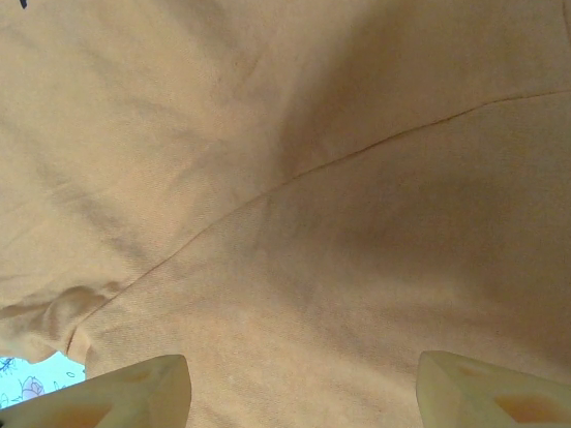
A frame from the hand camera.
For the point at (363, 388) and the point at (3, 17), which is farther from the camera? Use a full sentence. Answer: Of the point at (363, 388) and the point at (3, 17), the one farther from the camera is the point at (3, 17).
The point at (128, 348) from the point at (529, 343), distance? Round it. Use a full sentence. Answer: The straight-line distance between the point at (128, 348) and the point at (529, 343) is 15 centimeters.
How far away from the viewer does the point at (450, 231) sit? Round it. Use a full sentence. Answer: The camera is separated from the point at (450, 231) by 11 centimeters.
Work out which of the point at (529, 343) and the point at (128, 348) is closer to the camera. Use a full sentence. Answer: Measured from the camera, the closer of the point at (529, 343) and the point at (128, 348) is the point at (529, 343).
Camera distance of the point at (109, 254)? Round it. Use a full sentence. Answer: The distance from the camera to the point at (109, 254) is 17 centimeters.
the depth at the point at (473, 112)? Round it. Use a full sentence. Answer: Seen from the camera, the point at (473, 112) lies at a depth of 11 centimeters.
